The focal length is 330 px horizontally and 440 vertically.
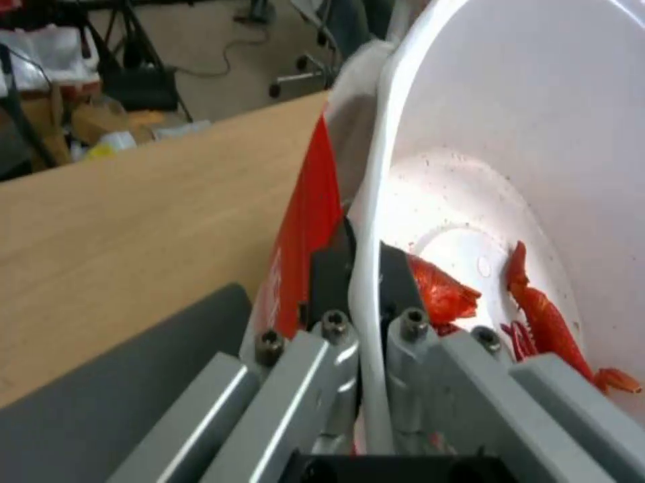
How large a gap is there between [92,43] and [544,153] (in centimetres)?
213.5

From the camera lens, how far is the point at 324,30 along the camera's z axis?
177.2 cm

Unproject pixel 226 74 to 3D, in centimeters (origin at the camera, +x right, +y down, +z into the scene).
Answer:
(-64.3, -85.1, 219.8)

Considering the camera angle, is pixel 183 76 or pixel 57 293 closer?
pixel 57 293

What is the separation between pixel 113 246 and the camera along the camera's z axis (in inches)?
17.05

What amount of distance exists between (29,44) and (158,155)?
125.6 cm

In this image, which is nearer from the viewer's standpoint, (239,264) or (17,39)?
(239,264)

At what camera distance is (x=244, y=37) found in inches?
98.17

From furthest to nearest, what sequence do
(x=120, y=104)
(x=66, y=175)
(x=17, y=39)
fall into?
1. (x=120, y=104)
2. (x=17, y=39)
3. (x=66, y=175)

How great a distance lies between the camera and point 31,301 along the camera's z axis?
1.235 feet

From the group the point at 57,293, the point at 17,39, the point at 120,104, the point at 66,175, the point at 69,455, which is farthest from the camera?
the point at 120,104

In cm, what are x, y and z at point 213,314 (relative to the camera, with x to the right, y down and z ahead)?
(-13.7, 6.8, 41.3)

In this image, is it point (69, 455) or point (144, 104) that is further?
point (144, 104)

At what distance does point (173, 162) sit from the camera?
53.3cm

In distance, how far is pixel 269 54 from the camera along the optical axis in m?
2.46

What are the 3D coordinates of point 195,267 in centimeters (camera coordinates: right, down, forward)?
(-17.1, 2.5, 44.2)

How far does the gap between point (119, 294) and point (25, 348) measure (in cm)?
9.6

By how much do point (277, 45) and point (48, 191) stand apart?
2353 millimetres

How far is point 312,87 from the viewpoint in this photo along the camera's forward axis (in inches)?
90.55

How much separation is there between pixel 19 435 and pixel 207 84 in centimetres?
205.5

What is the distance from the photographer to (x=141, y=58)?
1880 mm

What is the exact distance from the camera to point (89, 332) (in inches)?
14.64

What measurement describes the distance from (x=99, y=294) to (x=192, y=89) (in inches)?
74.73
